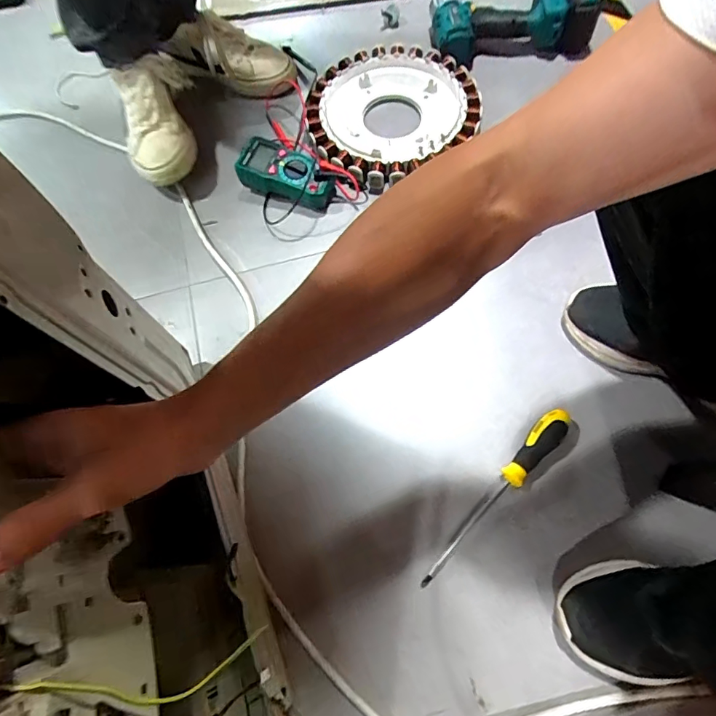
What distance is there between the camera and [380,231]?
0.863ft

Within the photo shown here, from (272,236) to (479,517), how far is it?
465 millimetres

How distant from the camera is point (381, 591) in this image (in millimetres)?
506

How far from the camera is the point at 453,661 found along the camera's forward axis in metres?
0.48

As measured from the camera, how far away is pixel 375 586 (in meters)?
0.51

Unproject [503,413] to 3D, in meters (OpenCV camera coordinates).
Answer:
(0.178, 0.068, 0.577)

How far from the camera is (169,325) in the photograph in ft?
2.14

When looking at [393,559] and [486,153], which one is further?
[393,559]

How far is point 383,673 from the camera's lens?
0.48 m

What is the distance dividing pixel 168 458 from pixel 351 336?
0.12m

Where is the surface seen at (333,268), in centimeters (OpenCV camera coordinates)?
(-1.4, -5.1, 27.1)

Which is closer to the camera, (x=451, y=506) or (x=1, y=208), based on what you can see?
(x=1, y=208)

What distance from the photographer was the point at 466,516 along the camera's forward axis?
1.724 feet

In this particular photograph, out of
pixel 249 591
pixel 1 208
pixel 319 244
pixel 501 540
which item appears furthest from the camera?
pixel 319 244

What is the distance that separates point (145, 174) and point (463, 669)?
745 millimetres

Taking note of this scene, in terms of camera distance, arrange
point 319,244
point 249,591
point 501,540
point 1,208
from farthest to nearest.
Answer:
point 319,244
point 501,540
point 249,591
point 1,208

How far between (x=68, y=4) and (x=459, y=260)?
2.057 ft

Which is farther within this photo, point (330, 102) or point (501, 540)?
point (330, 102)

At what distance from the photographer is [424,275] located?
27.0 centimetres

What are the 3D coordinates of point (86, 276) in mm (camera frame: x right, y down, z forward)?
(-176, -53, 307)

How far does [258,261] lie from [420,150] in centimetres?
28.4

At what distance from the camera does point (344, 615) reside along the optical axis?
1.623 feet

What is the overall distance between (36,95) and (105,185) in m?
0.35
